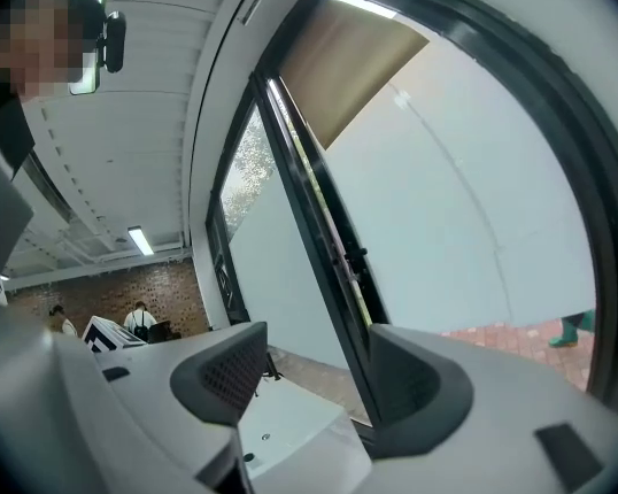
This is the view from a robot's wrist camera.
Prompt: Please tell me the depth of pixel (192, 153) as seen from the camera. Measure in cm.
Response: 146.4 centimetres

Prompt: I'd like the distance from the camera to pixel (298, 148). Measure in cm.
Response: 74.9 centimetres

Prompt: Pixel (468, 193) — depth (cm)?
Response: 32.9 centimetres

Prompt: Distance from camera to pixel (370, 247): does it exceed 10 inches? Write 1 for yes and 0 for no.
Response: 1

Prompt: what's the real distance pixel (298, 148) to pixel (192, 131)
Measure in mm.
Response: 1288 millimetres

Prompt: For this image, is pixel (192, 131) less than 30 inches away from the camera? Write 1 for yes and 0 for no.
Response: 0

